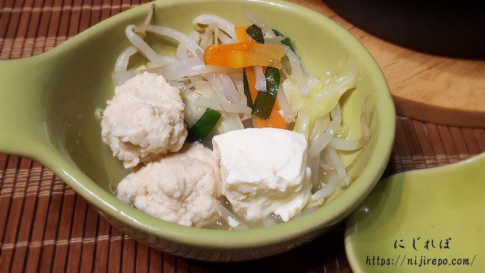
From the lens, the orange carrot slice at (x=244, y=54) is about twenty-five centimetres away.
Between the surface at (x=82, y=122) and the surface at (x=110, y=3), the lens is nearest to the surface at (x=82, y=122).
From where the picture was taken, the surface at (x=86, y=51) is about twenty-five centimetres away.
